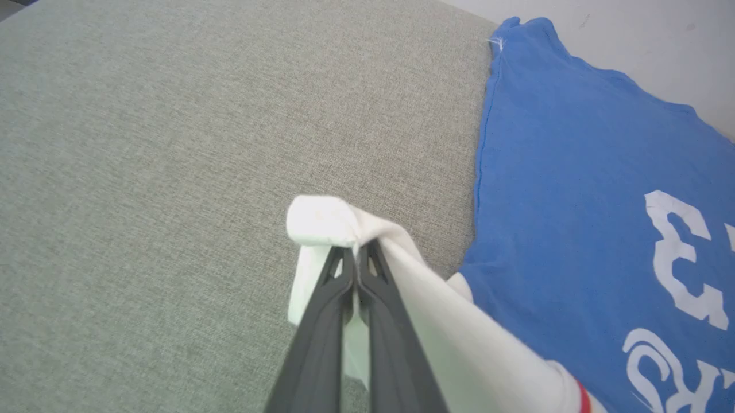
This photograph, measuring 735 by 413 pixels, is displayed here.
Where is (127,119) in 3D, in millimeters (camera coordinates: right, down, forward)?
(-134, -45, 154)

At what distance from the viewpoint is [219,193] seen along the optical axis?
0.141 meters

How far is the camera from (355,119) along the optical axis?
0.175 m

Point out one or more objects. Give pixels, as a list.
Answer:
- white sleeve (322, 220)

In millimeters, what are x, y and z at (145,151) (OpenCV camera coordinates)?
(-117, -25, 146)

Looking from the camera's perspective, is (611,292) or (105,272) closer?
(105,272)

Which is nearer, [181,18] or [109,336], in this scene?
[109,336]

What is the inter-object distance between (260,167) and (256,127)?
0.028 metres

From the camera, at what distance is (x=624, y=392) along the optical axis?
0.125 metres

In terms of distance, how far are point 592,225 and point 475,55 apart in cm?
16.6

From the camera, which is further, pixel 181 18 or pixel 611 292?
pixel 181 18

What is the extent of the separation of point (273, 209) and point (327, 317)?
0.085m

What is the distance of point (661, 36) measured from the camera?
0.381 m

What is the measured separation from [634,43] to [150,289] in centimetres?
63.2

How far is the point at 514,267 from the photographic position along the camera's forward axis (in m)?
0.142

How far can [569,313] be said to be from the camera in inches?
5.40

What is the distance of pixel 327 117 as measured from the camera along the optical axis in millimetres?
172

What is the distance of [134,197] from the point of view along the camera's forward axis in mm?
135
